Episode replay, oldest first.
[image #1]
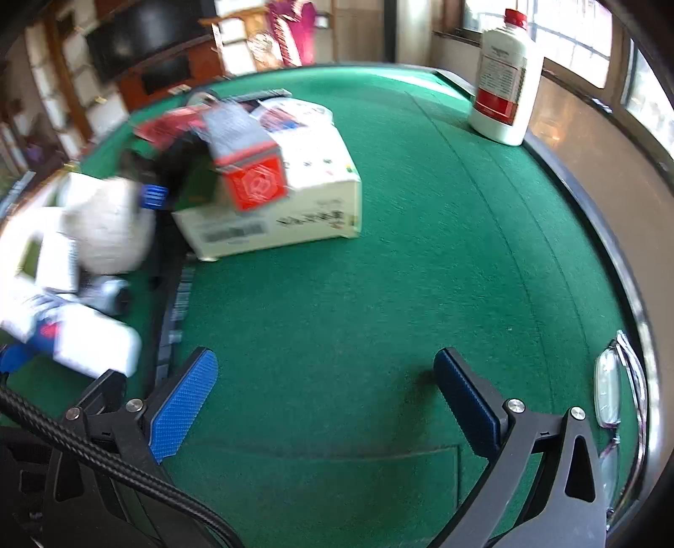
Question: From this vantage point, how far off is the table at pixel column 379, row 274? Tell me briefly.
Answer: Roughly 14.7 cm from the viewpoint.

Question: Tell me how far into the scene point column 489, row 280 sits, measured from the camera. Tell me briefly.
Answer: I'd estimate 13.8 cm.

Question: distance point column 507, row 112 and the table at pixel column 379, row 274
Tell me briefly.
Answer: Approximately 26.6 cm.

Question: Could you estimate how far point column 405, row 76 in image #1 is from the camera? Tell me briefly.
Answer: The camera is 38.3 cm from point column 405, row 76 in image #1.

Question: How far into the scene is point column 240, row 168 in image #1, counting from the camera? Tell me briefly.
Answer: Looks like 9.8 cm.

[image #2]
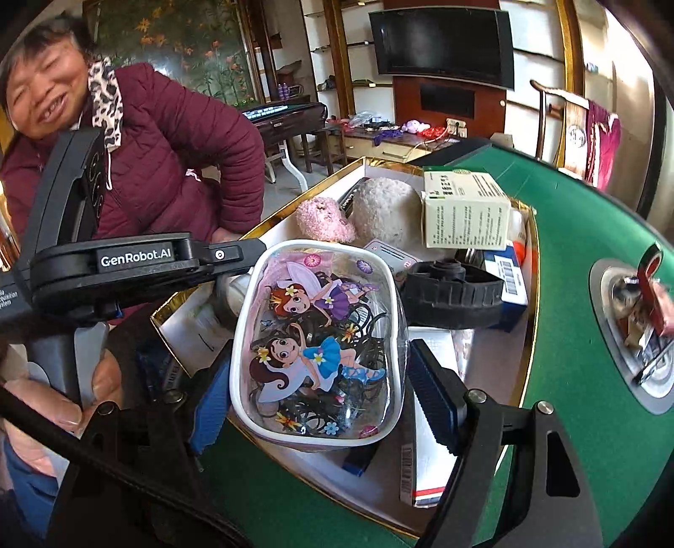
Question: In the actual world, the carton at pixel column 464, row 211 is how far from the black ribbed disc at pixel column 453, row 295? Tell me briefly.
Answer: approx 7.7 cm

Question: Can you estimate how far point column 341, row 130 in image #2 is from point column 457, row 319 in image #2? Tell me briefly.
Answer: It comes to 220.4 cm.

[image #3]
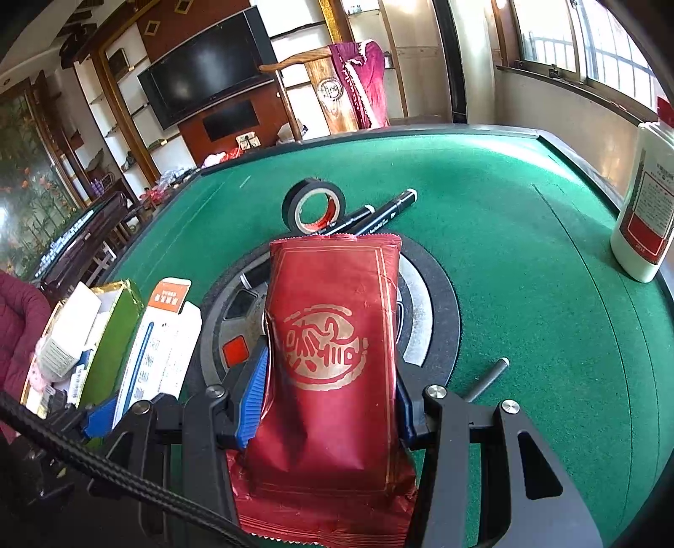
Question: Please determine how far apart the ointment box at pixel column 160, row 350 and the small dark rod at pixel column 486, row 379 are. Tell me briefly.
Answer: Best guess: 19.8 cm.

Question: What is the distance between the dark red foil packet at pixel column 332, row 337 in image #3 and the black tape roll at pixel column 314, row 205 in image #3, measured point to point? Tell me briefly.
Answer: About 25.1 cm apart.

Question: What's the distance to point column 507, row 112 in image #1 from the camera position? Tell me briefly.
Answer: Depth: 19.5 cm.

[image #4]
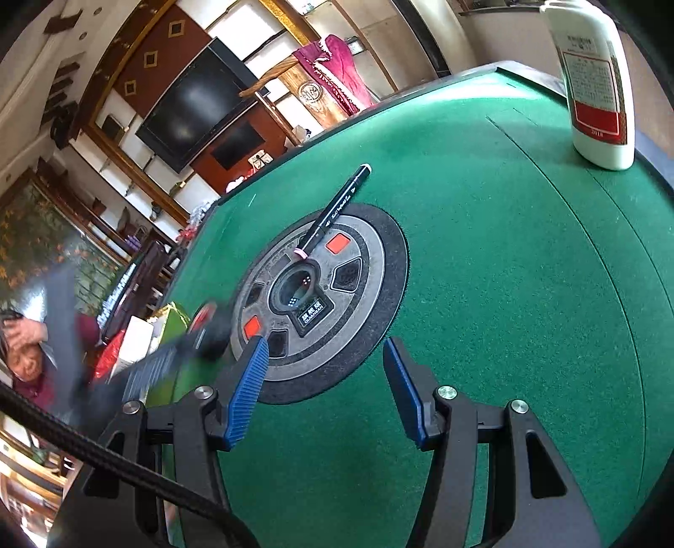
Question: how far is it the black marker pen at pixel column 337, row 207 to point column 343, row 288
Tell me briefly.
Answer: My estimate is 10.9 cm.

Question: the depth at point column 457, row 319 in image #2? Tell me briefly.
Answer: Its depth is about 11.9 cm.

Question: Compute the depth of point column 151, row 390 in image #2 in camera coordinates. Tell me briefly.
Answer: 15.6 cm.

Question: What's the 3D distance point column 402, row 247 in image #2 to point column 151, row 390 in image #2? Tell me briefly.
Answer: Somewhere around 22.9 cm.

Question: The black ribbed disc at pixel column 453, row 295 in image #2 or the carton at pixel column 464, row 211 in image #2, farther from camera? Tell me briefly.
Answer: Looks like the carton.

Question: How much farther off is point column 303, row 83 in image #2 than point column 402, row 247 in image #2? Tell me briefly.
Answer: Point column 303, row 83 in image #2 is 222.0 cm farther back.

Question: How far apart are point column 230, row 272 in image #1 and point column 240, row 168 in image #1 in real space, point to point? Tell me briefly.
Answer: It comes to 7.5 cm.

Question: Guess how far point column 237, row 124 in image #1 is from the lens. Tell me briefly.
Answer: That's 11.8 cm.

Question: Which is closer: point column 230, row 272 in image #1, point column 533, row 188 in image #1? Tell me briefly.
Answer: I'd say point column 230, row 272 in image #1.

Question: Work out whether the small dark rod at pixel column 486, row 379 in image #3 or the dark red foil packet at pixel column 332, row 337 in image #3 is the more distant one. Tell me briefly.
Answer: The small dark rod sits farther back.

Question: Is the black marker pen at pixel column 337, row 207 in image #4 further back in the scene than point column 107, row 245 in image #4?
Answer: no

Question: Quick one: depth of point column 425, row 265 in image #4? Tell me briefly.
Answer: The camera is 18.3 cm from point column 425, row 265 in image #4.

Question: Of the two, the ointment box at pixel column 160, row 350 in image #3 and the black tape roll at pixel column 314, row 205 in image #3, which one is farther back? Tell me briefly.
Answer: The black tape roll is deeper.

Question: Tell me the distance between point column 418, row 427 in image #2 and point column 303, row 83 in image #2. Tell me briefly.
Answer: I get 330.4 cm.

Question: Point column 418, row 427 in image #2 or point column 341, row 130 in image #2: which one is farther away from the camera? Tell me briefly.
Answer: It would be point column 341, row 130 in image #2.

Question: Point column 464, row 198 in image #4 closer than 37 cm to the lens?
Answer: yes

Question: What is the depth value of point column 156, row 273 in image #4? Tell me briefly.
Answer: It's about 155.0 cm away.

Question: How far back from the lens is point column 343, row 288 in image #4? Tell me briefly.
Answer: About 21.7 cm.

